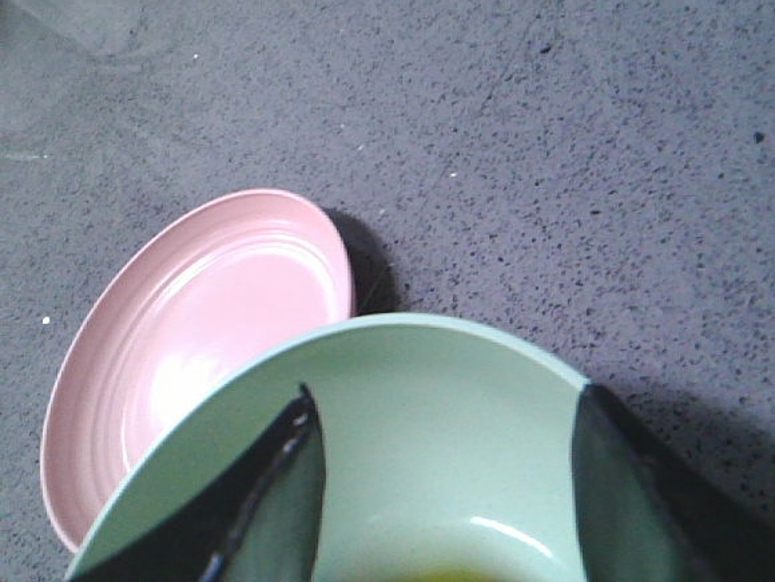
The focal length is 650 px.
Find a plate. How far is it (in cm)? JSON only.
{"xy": [213, 303], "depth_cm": 37.0}
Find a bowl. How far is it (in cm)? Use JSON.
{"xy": [441, 383], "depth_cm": 19.1}
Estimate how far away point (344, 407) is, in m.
0.205
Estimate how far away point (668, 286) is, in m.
0.256
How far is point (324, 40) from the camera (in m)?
0.468
